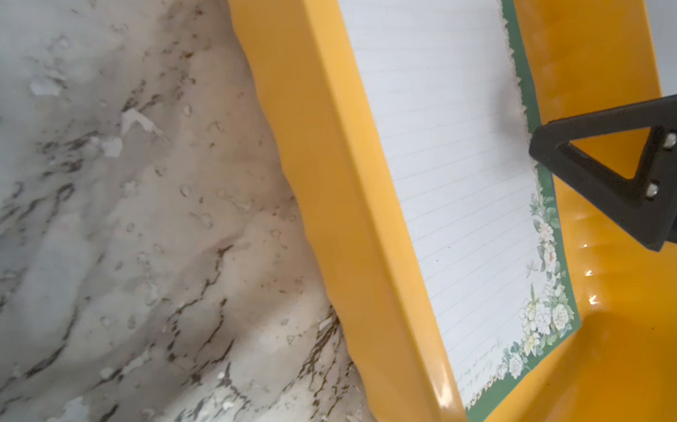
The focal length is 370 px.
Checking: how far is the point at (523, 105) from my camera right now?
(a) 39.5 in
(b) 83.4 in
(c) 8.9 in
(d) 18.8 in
c
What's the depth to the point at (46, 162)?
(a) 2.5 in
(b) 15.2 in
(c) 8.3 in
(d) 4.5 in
d
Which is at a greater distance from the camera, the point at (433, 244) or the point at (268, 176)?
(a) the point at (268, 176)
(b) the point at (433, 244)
b
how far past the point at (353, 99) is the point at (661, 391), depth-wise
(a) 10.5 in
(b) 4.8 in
b
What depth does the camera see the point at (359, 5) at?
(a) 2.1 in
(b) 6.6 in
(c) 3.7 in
b
